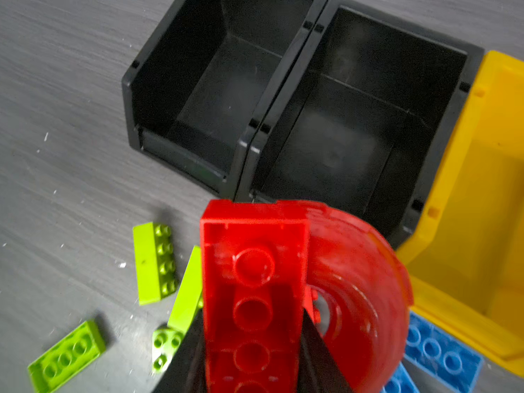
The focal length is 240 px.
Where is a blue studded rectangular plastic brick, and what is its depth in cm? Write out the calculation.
Pixel: (434, 351)
Opposite edges: (427, 372), (451, 336)
Size in the image = sqrt((451 - 427)**2 + (372 - 336)**2) = 43 px
True size ~ 3.2 cm
Depth = focal length * true size / size in the image = 240 * 3.2 / 43 = 17.9 cm
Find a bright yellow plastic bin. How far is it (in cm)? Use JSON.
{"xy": [502, 254], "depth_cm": 20.7}
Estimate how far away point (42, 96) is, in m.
0.30
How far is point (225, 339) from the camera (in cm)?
6.8
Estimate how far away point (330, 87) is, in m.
0.26
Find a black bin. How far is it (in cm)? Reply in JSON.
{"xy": [204, 78], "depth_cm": 27.4}
